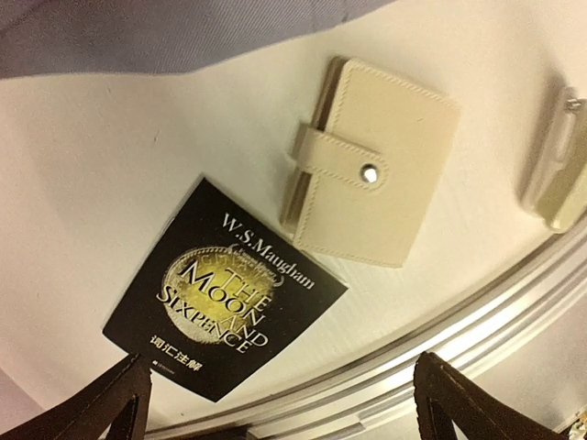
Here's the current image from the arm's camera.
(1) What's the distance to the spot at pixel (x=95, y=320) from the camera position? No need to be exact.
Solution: It's roughly 8in from the lens.
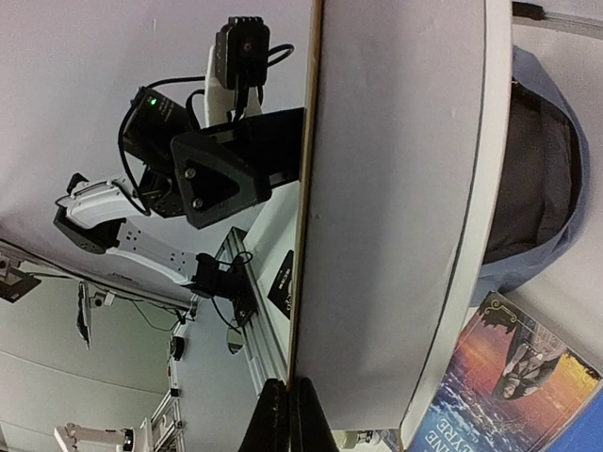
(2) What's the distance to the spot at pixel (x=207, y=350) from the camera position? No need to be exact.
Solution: It's roughly 32in from the lens.
